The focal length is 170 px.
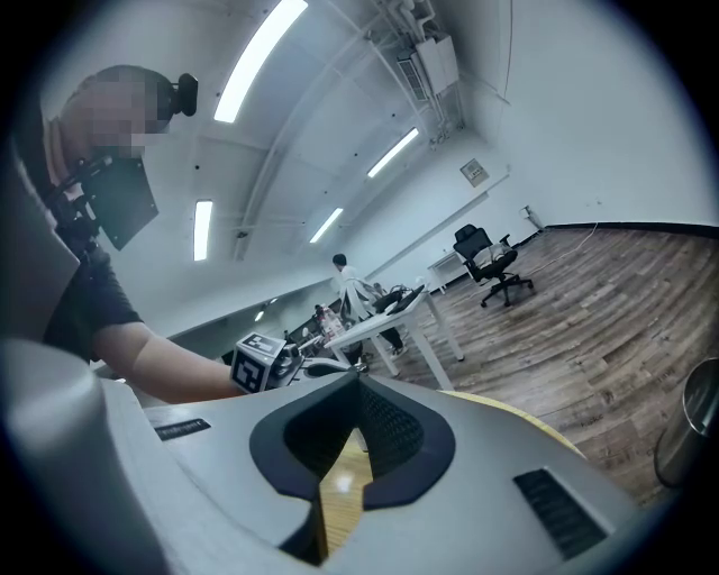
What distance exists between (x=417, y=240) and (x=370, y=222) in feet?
5.062

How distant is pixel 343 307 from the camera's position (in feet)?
5.321

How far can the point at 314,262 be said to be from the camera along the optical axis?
5708 millimetres

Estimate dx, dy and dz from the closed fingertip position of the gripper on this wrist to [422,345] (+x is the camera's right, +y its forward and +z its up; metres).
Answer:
(0.429, 0.867, -0.316)

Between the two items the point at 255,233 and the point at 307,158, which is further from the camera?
the point at 255,233

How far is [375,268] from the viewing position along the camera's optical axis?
5336 millimetres

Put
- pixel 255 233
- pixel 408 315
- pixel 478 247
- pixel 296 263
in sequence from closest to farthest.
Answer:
pixel 408 315 < pixel 478 247 < pixel 255 233 < pixel 296 263

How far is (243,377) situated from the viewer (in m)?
0.204

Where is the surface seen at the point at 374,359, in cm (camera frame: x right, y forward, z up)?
(33.1, 269.5, -124.7)

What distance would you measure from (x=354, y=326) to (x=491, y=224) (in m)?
4.113

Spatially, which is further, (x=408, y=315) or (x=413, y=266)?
(x=413, y=266)

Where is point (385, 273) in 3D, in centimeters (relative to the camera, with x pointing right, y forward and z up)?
(97.2, 523.7, 39.5)

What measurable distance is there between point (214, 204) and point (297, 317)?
4.835 metres

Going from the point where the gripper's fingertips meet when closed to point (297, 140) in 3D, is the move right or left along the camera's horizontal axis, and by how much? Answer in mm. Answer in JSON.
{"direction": "left", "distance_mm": 858}

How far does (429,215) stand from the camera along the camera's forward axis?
3.999m

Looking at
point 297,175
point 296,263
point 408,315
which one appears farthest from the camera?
point 296,263

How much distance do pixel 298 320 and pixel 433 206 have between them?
596.6 centimetres

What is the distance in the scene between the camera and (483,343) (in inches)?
52.40

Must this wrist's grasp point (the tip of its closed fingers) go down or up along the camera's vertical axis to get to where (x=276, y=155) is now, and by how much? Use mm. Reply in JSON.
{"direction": "up", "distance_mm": 2179}

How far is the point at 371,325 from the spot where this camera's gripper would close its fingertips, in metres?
1.049

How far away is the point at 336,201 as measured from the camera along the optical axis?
3976 millimetres

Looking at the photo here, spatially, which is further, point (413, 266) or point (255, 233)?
point (413, 266)

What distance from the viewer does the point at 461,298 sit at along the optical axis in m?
2.816

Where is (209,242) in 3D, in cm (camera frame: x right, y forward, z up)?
(-318.8, 296.7, 96.6)

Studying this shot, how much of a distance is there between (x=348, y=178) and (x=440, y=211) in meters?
2.420

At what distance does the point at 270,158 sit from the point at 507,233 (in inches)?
199.63

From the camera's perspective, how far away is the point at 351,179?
3389 mm
